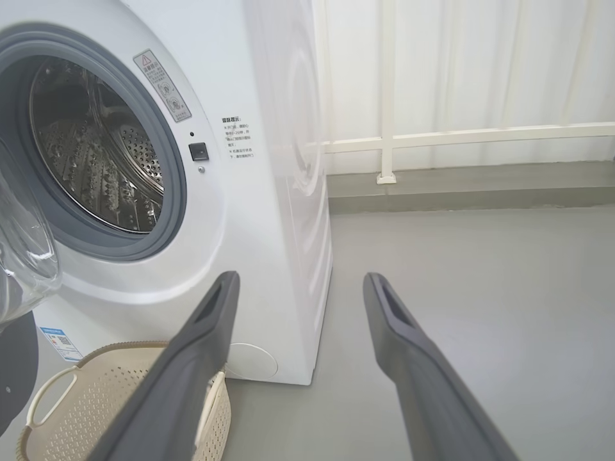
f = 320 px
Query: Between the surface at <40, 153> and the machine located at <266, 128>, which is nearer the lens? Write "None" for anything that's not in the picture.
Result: It looks like the machine located at <266, 128> is nearer.
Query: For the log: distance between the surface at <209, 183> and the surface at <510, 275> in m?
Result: About 0.742 m, straight-line.
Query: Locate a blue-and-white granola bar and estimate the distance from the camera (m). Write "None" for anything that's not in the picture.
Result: None
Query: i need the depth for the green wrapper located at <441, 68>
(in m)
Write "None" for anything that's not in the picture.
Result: None
